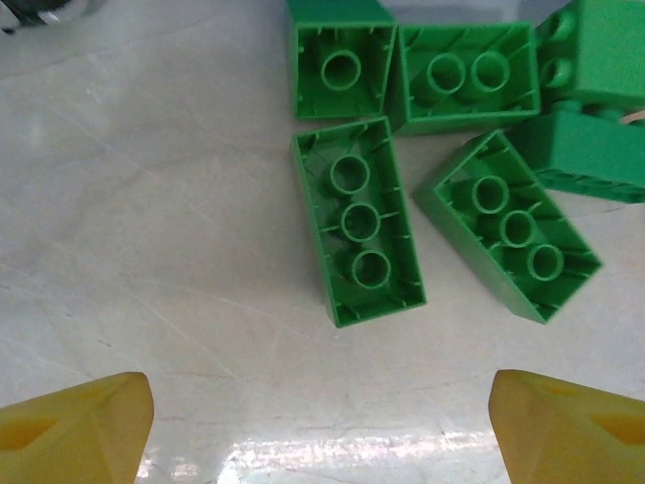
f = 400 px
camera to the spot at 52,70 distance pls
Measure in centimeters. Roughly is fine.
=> approx. 13cm
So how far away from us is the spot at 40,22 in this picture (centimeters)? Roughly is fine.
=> approx. 12cm
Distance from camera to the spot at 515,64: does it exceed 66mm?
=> yes
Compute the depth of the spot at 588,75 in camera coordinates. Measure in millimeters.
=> approx. 128mm
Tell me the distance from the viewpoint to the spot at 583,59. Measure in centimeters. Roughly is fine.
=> approx. 13cm
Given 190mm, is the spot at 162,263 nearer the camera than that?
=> yes
